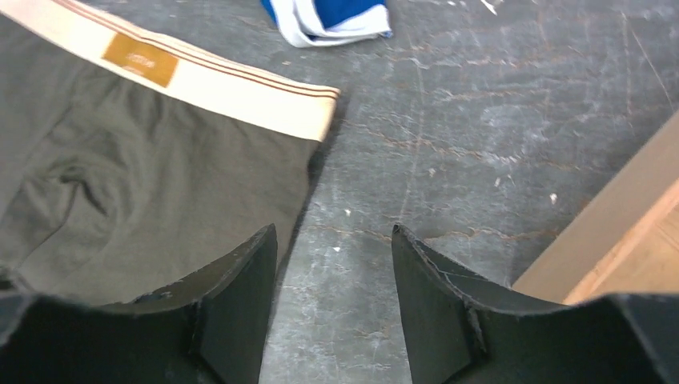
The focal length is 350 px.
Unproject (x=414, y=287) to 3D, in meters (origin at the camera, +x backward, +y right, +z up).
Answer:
(-0.105, 0.023, -0.029)

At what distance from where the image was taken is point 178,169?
0.776ft

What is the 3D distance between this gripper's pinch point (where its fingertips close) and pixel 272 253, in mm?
29

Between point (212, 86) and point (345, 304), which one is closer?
point (345, 304)

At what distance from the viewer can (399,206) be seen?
21.6 centimetres

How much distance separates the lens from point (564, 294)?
15.3 centimetres

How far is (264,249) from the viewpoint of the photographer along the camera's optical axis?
12.1cm

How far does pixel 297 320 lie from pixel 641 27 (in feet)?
0.903

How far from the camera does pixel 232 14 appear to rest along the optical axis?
241 mm

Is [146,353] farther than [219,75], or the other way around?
[219,75]

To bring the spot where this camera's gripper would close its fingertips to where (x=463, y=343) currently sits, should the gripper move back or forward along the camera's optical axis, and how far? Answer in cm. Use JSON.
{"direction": "back", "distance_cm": 8.4}

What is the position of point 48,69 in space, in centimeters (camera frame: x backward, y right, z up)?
(-25.7, -21.7, 9.3)

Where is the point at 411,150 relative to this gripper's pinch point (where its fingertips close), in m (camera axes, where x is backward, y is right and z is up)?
(-0.068, 0.048, 0.044)

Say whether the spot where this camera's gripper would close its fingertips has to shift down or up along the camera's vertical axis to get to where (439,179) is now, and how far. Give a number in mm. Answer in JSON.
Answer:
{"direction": "up", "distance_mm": 25}

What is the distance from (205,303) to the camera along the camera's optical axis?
70mm

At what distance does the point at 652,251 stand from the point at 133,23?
0.367 m

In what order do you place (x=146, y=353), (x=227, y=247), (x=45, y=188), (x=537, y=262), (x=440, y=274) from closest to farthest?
(x=146, y=353)
(x=440, y=274)
(x=537, y=262)
(x=227, y=247)
(x=45, y=188)

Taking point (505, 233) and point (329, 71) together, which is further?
point (329, 71)

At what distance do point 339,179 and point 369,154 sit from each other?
0.025 m

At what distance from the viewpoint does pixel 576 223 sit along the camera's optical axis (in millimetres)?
196

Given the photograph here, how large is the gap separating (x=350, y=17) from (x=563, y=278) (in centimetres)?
19.0

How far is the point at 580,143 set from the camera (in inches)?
8.08

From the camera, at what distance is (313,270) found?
0.718 ft

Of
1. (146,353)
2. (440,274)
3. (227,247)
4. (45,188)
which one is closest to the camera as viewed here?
(146,353)

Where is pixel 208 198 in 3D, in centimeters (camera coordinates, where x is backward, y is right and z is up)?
(-23.2, -8.7, -0.4)

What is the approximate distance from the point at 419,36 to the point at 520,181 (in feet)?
0.367

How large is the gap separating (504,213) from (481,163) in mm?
33
